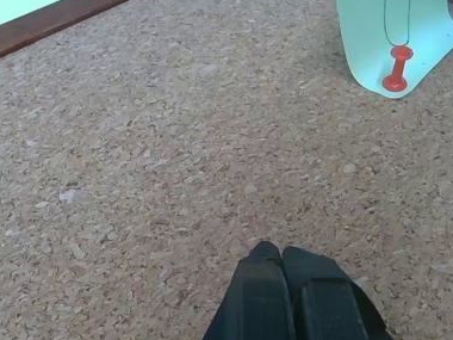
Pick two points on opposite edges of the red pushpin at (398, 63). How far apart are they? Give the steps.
True size ≈ 1.4 cm
Endpoints: (393, 91), (402, 46)
Size in the image = √((402 - 393)² + (91 - 46)²) = 46 px
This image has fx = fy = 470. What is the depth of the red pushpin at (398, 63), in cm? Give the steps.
Distance from the camera = focal length · true size / size in the image = 470 · 1.4 / 46 = 14.3 cm
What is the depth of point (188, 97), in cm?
14.8
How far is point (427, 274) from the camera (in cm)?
10.4
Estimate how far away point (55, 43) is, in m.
0.173
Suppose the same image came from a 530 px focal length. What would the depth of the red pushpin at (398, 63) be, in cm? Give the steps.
Distance from the camera = focal length · true size / size in the image = 530 · 1.4 / 46 = 16.1 cm
